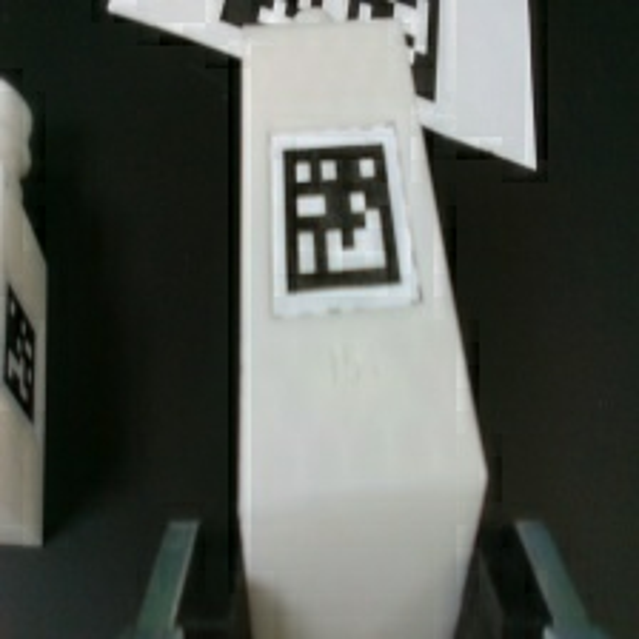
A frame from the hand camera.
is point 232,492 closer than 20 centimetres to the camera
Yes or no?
yes
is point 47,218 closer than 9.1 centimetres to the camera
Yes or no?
no
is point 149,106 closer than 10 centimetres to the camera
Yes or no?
no
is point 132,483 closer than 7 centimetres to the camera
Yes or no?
no
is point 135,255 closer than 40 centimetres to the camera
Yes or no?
yes
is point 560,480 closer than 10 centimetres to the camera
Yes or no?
no
